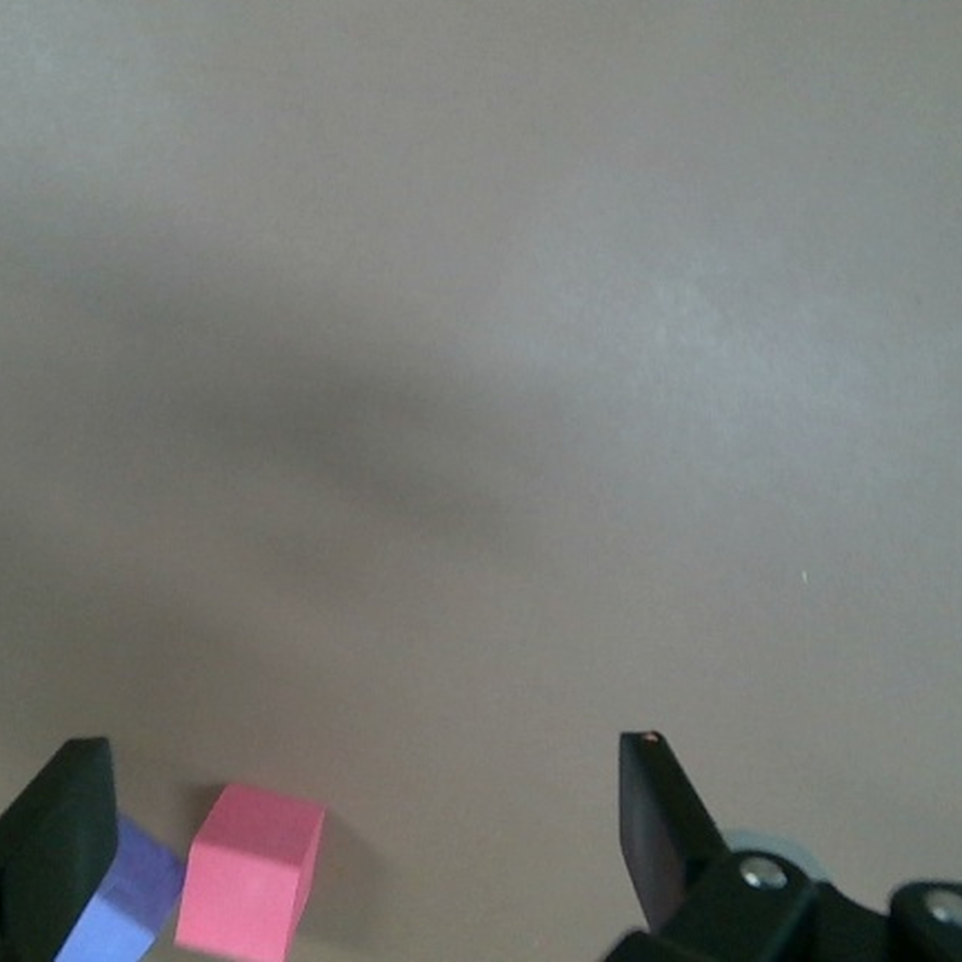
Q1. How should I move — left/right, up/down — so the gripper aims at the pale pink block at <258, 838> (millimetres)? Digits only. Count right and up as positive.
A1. -75, -190

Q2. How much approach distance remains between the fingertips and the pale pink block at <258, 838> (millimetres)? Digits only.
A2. 273

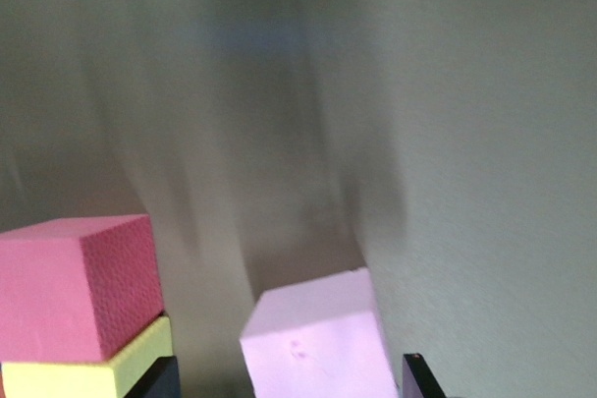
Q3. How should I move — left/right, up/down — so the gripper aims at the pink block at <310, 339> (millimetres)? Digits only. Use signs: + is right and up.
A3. 8, 13

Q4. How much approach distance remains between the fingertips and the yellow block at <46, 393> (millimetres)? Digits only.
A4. 16

